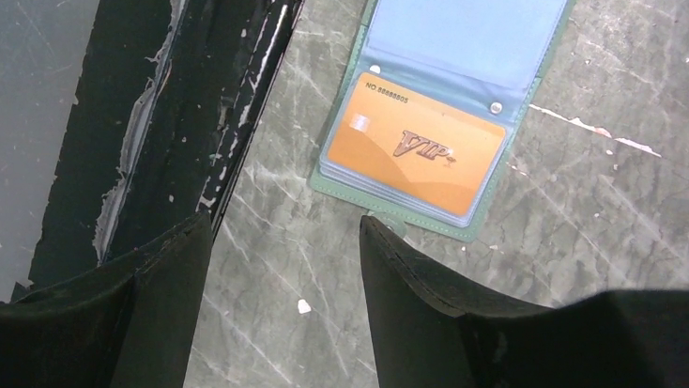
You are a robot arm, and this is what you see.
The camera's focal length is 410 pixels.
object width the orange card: 5.4 cm
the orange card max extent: 8.6 cm
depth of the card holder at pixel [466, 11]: 22.0 cm
